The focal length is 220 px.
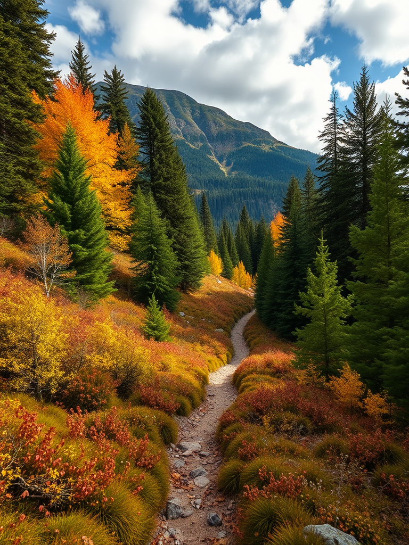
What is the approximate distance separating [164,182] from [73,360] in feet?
81.6

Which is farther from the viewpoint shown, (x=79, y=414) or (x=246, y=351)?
(x=246, y=351)

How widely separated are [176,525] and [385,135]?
16.0 m

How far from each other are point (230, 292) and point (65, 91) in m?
40.0

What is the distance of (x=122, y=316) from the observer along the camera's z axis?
15.9 m

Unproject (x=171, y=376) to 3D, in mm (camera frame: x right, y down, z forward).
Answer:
(-1659, 5162, 11203)

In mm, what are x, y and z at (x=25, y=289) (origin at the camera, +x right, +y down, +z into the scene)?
(-6119, 593, 7699)

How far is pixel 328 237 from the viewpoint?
20594 millimetres

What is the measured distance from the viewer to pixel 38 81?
1964 cm

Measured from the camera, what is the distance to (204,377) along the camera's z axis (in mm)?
14086

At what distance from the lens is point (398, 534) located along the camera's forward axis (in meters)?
3.57

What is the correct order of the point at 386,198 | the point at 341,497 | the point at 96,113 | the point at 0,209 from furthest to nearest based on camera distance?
1. the point at 96,113
2. the point at 0,209
3. the point at 386,198
4. the point at 341,497

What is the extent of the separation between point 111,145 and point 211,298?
986 inches

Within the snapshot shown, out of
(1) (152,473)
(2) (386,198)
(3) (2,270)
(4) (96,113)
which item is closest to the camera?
(1) (152,473)

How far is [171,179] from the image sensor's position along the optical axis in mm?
28469

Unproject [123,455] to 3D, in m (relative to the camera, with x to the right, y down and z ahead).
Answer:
(-1.85, 4.19, 5.14)

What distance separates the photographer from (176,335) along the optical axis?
63.0 ft

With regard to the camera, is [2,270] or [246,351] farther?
[246,351]

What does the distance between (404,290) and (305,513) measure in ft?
23.4

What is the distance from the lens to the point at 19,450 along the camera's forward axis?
3.52 meters

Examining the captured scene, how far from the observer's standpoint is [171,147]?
95.7ft

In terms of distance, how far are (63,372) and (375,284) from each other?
38.3ft
